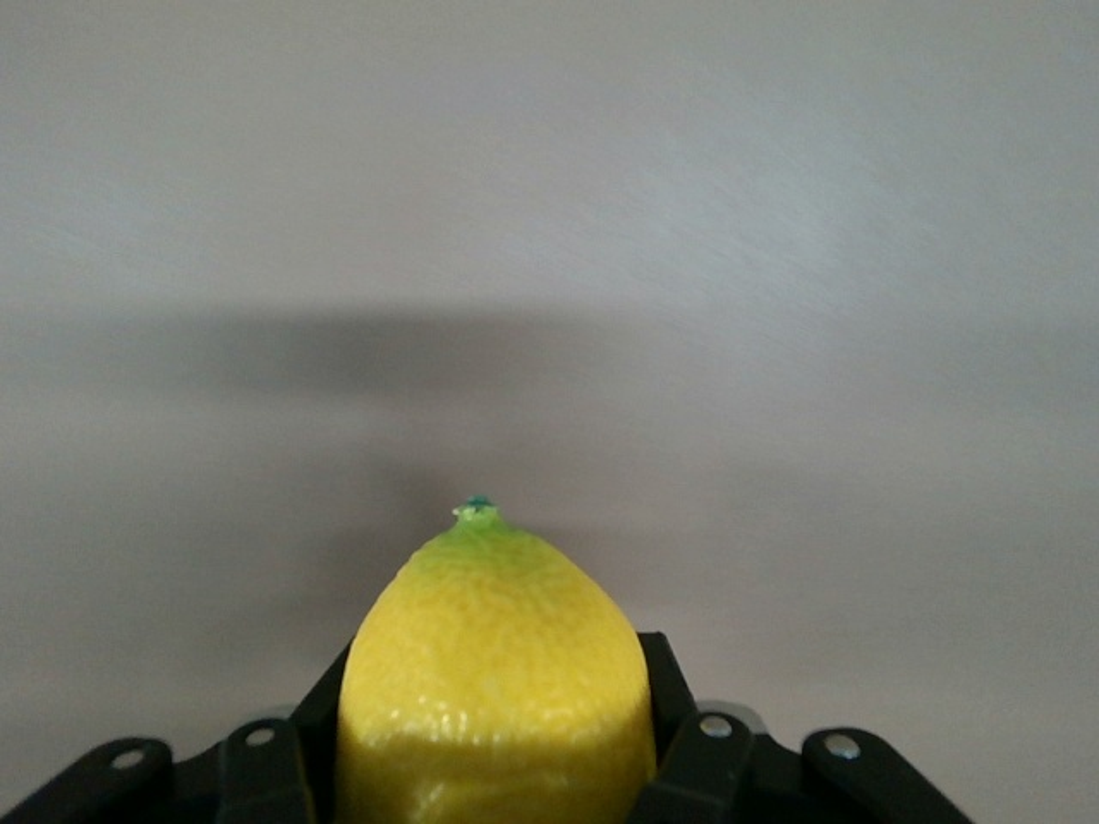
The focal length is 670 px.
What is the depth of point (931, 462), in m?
0.23
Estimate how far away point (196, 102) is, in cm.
21.8
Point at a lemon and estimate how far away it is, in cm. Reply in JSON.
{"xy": [493, 694], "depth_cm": 10.7}
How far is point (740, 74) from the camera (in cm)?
21.3
